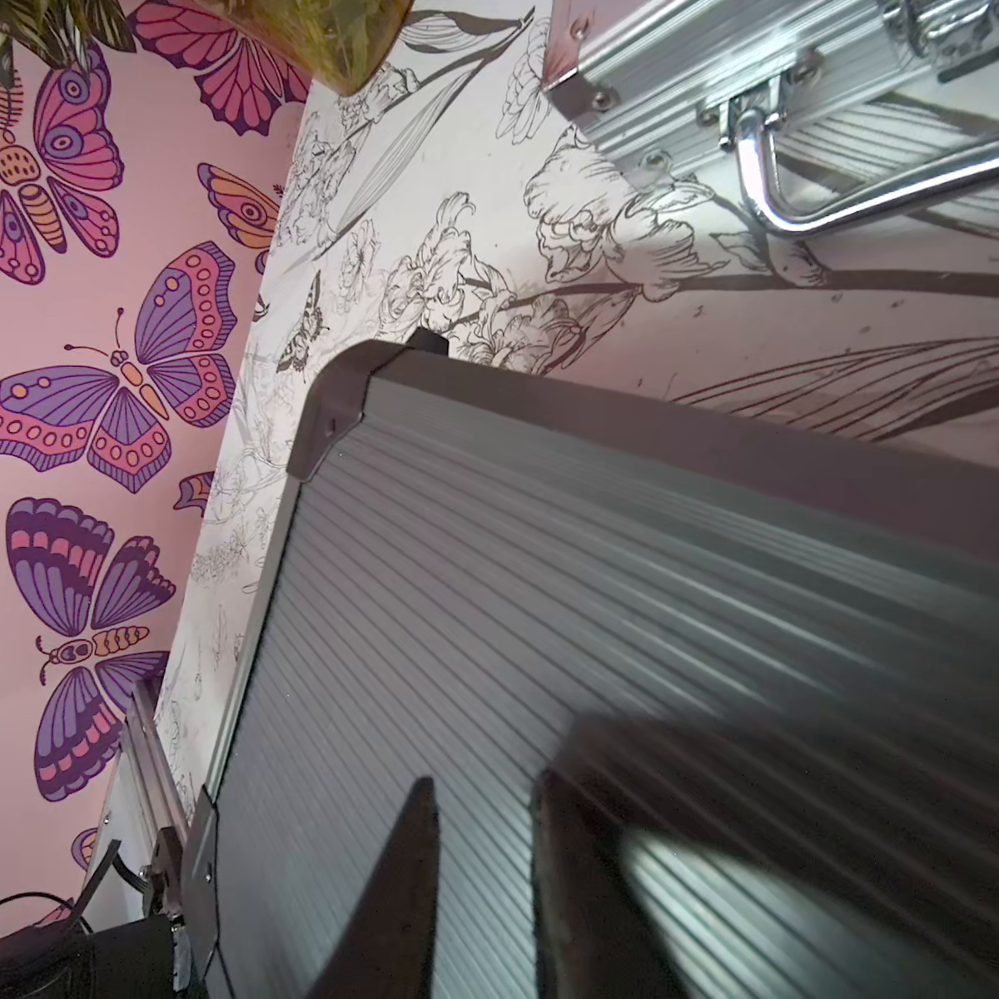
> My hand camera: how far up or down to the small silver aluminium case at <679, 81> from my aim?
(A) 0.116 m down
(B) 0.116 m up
B
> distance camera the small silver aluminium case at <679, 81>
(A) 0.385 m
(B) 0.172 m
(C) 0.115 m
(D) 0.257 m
B
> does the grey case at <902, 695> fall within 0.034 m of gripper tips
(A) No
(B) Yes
A
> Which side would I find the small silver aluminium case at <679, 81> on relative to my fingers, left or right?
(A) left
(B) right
B
